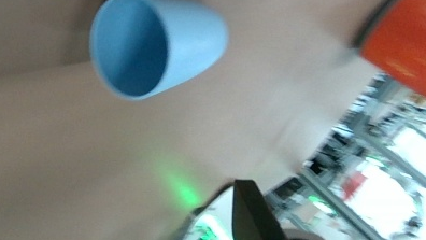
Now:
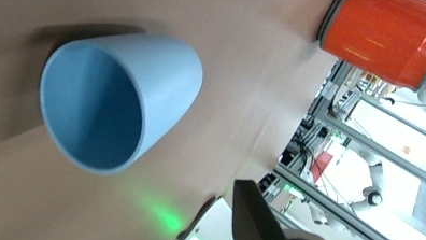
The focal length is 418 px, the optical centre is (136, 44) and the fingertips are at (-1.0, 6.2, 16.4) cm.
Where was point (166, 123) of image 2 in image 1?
[189, 73]
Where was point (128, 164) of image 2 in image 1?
[151, 94]
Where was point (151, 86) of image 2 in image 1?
[181, 39]
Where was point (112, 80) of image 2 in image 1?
[151, 30]
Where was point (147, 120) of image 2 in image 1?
[173, 61]
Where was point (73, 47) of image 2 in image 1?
out of view
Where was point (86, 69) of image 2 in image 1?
[132, 16]
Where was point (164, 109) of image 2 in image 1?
[189, 60]
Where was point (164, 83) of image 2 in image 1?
[192, 39]
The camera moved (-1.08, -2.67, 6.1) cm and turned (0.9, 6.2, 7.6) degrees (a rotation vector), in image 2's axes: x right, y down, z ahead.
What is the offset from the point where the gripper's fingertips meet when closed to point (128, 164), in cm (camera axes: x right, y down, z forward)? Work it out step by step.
In image 1: (151, 94)
Lens distortion: small
Corrected for the turn = (151, 94) rotated by (-0.9, -6.2, -7.6) degrees = (113, 101)
Shift in y = 101 - 164 = -63 px
Pixels from centre = 101 - 44 = 57 px
Depth = (focal length · move down - pixels from centre · move ahead) / shift = (418 · (-2.67) - 57 · 6.1) / (-63) = (-1116.06 - 347.7) / (-63) = -1463.76 / (-63) = 23.2 cm
Right of the camera = (x - centre x) · depth / focal length = (128 - 136) · 23.2 / 418 = -0.4 cm
Down from the camera = (y - centre y) · depth / focal length = (164 - 44) · 23.2 / 418 = 6.7 cm
Offset = (right, down, depth) - fingertips = (-0.4, 6.7, 23.2) - (-1.0, 6.2, 16.4) = (0.6, 0.5, 6.8) cm
Between the fingers? no
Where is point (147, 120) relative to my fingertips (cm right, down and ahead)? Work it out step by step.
In image 1: (173, 61)
Lens distortion: small
Corrected for the turn = (173, 61) rotated by (-0.9, -6.2, -7.6) degrees = (130, 65)
Shift in y = 65 - 120 = -55 px
Pixels from centre = 65 - 44 = 21 px
Depth = (focal length · move down - pixels from centre · move ahead) / shift = (418 · (-2.67) - 21 · 6.1) / (-55) = (-1116.06 - 128.1) / (-55) = -1244.16 / (-55) = 22.6 cm
Right of the camera = (x - centre x) · depth / focal length = (147 - 136) · 22.6 / 418 = 0.6 cm
Down from the camera = (y - centre y) · depth / focal length = (120 - 44) · 22.6 / 418 = 4.1 cm
Offset = (right, down, depth) - fingertips = (0.6, 4.1, 22.6) - (-1.0, 6.2, 16.4) = (1.6, -2.1, 6.2) cm
Between the fingers? no
